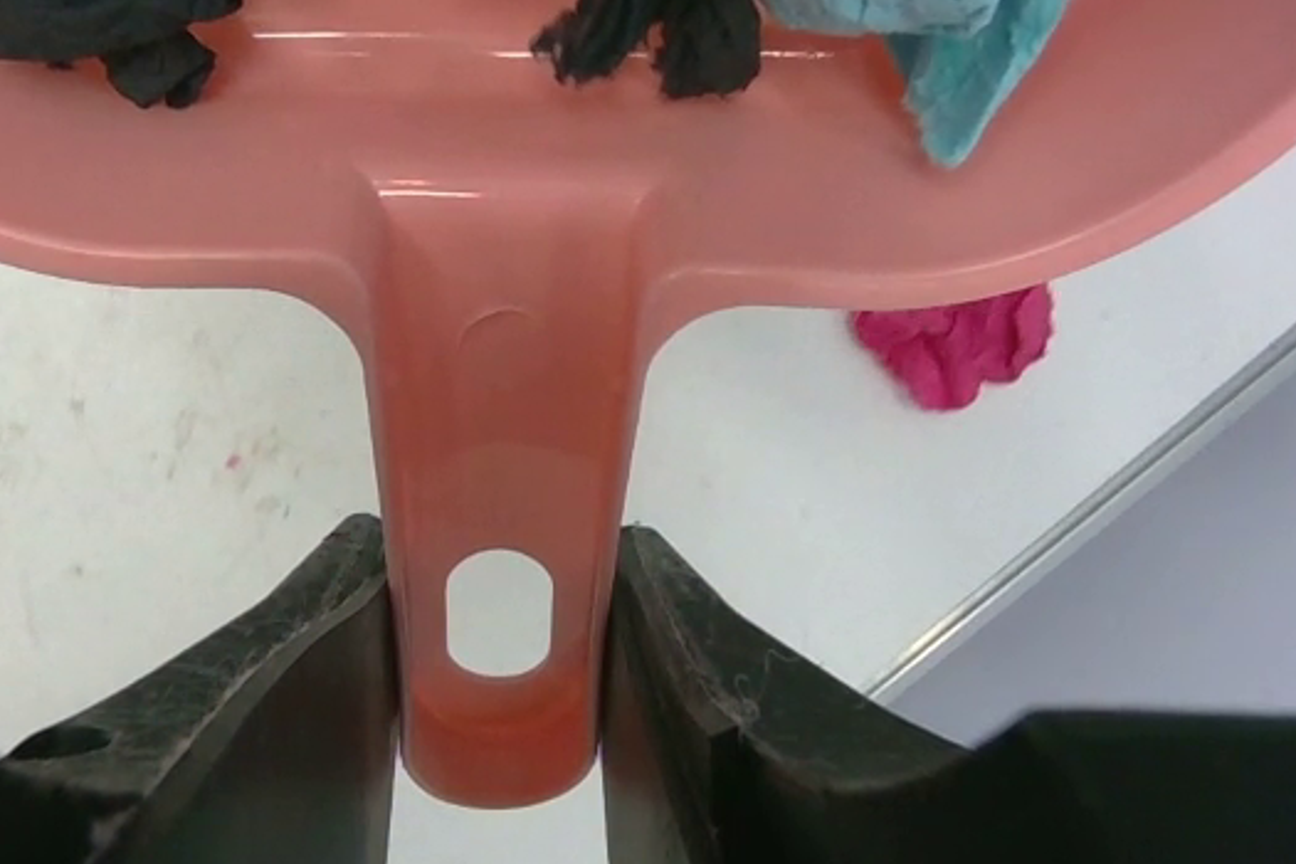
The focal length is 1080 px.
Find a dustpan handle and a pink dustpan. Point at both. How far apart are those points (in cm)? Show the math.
Dustpan handle: pixel (502, 334), depth ≈ 10.2 cm
Pink dustpan: pixel (509, 218), depth ≈ 9.8 cm
Offset in the image plane ≈ 1.0 cm
Depth offset = 10.2 - 9.8 = 0.4 cm
Distance = √(offset in the image plane² + depth offset²) = √(1.0² + 0.4²) = 1.1 cm
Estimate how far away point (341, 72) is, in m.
0.108
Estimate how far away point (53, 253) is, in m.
0.089
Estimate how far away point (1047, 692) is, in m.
0.450
